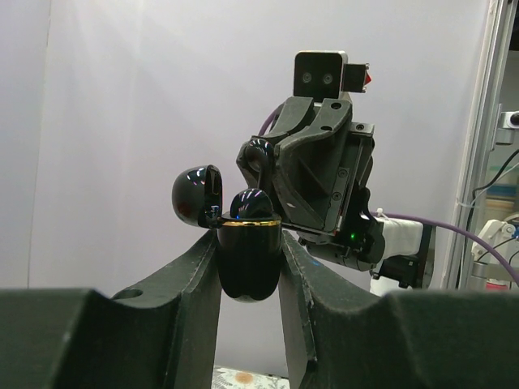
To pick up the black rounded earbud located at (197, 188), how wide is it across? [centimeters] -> 1.7 centimeters
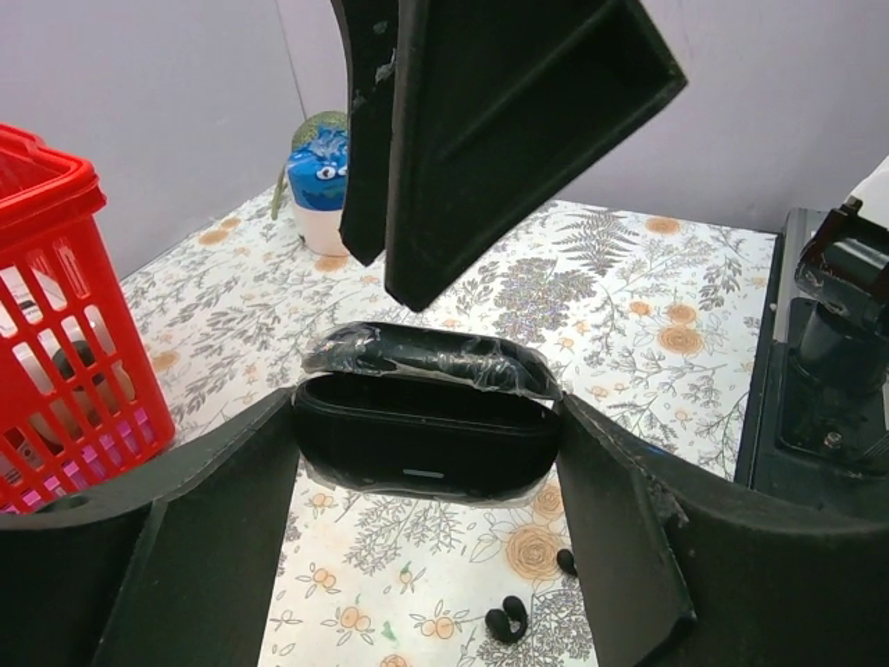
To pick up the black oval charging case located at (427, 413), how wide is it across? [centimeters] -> 4.0 centimeters
